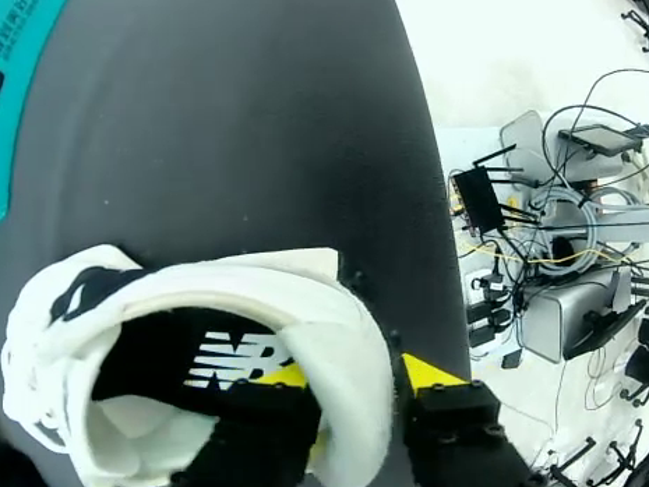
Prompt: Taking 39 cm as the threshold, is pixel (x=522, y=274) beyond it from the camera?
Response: yes

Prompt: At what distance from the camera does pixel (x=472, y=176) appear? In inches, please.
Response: I'd estimate 31.9 in.

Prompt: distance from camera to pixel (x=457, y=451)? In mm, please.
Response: Pixel (x=457, y=451) sits about 57 mm away.

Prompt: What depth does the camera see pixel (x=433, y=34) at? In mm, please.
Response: Roughly 949 mm from the viewpoint.

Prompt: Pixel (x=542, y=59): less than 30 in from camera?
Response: no

